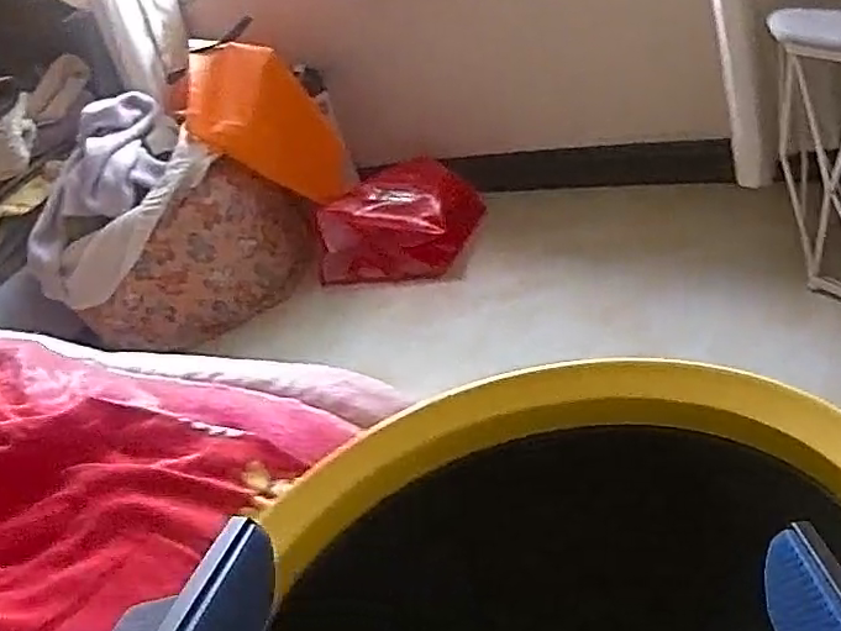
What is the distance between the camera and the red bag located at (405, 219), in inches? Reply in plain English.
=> In camera coordinates, the red bag located at (405, 219) has a depth of 60.1 in.
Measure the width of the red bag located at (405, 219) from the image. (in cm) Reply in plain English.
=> The red bag located at (405, 219) measures 36.3 cm across.
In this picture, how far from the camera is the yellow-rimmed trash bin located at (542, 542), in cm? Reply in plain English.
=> From the lens, the yellow-rimmed trash bin located at (542, 542) is about 33.2 cm away.
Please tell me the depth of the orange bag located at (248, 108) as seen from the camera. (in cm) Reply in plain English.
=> The camera is separated from the orange bag located at (248, 108) by 145.6 cm.
